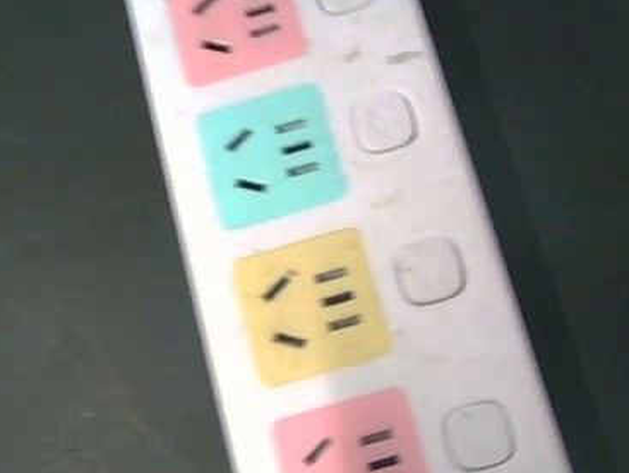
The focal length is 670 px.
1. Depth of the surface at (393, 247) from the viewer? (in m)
0.168
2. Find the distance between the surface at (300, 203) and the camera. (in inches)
6.9
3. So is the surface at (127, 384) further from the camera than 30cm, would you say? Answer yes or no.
no
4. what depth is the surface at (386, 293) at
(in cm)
16.6
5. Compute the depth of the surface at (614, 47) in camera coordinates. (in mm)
206
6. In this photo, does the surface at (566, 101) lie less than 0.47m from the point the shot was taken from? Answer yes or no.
yes
